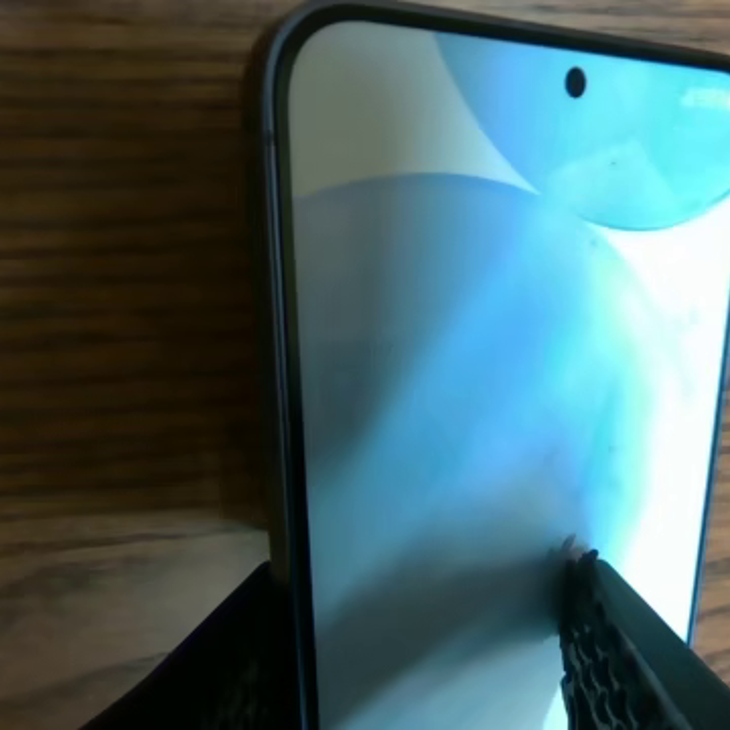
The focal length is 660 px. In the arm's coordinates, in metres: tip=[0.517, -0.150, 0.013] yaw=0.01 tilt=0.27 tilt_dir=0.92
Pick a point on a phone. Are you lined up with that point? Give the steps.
Phone: pixel (505, 161)
Going straight down, the gripper lands at: (409, 599)
Error right in the image ≈ 0.011 m
Error up in the image ≈ 0.061 m
Image right, in the arm's axes = (cos(yaw), sin(yaw)) = (cos(0.01), sin(0.01)) = (1.000, 0.010)
Image up, in the arm's axes = (-sin(yaw), cos(yaw)) = (-0.010, 1.000)
Move = error right × image right + error up × image up = 0.011 × (1.000, 0.010) + 0.061 × (-0.010, 1.000) = (0.010, 0.061) m
New position = tip + move = (0.517, -0.150) + (0.010, 0.061) = (0.527, -0.089) m
Length of the move = √(0.010² + 0.061²) = 0.062 m
Lined up (within 0.02 m)? 0.062 ≥ 0.02, so no
